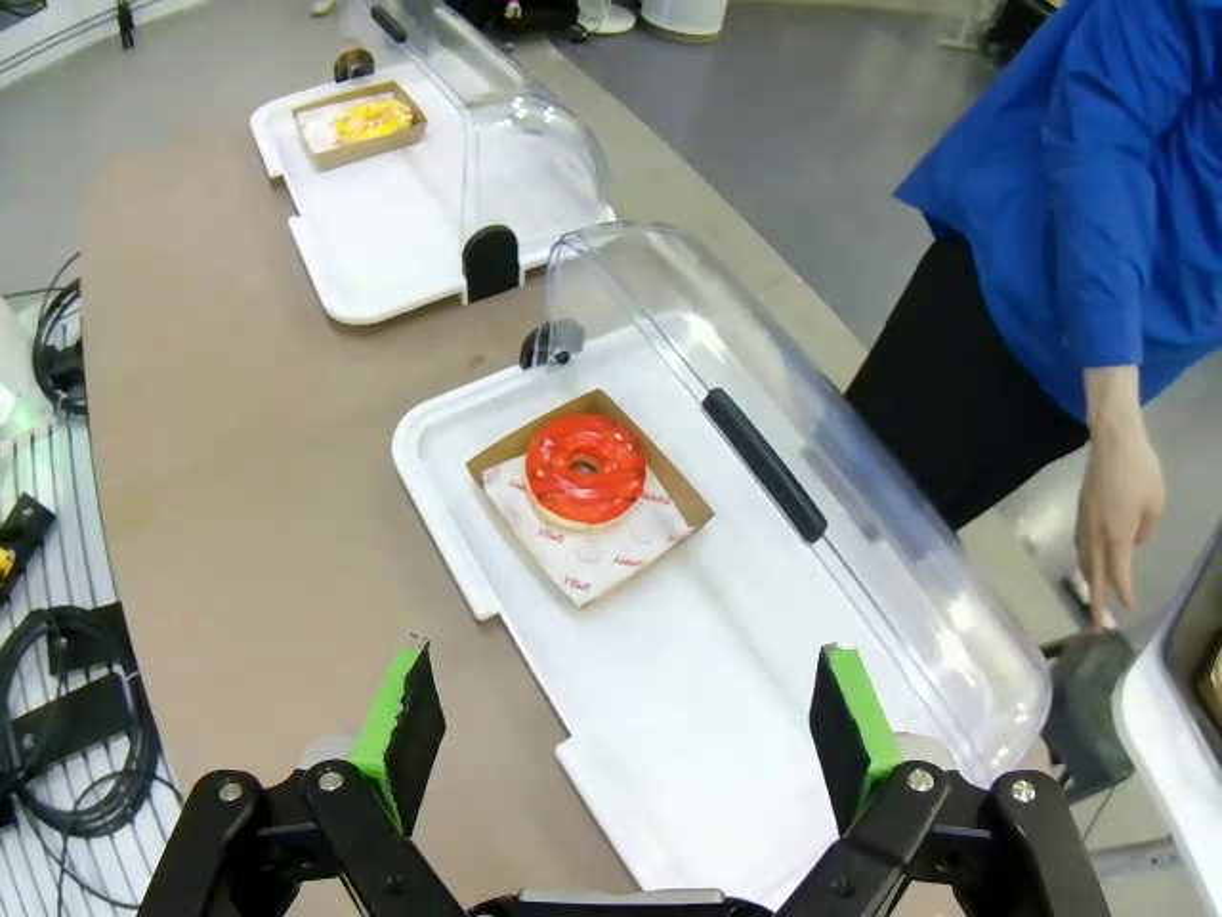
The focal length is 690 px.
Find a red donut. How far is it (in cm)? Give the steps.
Pixel: (583, 459)
Endpoints: (527, 470), (646, 470)
Size in pixels = 646 - 527 = 119 px
Actual size ≈ 8.8 cm
Distance = focal length · actual size / size in pixels = 690 · 8.8 / 119 = 51.0 cm
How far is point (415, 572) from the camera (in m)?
0.489
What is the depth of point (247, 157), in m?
0.713
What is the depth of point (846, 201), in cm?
233.8
